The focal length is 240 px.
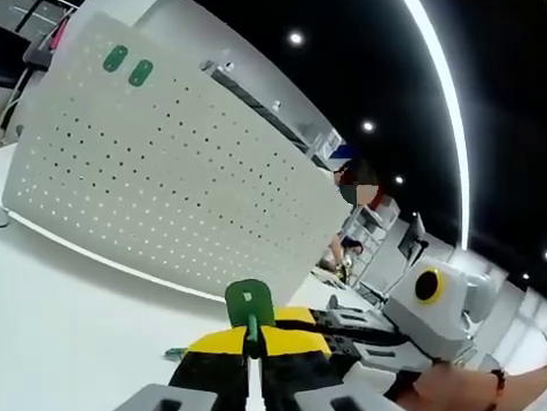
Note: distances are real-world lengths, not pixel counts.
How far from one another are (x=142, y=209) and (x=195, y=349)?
1.122ft

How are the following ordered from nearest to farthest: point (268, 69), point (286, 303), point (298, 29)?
point (286, 303) < point (298, 29) < point (268, 69)

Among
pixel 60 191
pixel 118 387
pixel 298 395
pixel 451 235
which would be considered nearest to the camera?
pixel 298 395

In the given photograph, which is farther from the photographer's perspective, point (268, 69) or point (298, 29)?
point (268, 69)

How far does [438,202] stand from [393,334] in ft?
16.419

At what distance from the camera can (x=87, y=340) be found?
19.1 cm

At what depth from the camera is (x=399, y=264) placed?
4.854 metres

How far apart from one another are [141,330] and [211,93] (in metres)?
0.381

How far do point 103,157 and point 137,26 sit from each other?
271.5 cm

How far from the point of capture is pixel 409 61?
1.933m

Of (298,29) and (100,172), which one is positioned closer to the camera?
(100,172)

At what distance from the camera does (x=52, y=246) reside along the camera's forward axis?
0.884ft

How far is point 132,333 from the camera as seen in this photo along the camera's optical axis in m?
0.258

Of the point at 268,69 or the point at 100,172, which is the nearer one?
the point at 100,172

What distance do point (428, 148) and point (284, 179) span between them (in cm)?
348.2

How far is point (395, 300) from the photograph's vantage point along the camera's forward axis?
0.574 feet

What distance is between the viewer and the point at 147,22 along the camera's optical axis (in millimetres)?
1851

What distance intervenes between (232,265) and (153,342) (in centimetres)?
25.0

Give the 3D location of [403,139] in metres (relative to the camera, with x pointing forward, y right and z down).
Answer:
(3.182, 1.964, -0.990)

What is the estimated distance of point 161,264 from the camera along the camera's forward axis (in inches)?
16.25

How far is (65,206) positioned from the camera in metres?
0.286

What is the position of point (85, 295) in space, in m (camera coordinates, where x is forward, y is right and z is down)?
(0.251, -0.265, 0.128)

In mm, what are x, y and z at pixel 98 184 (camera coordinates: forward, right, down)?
(308, -274, -36)
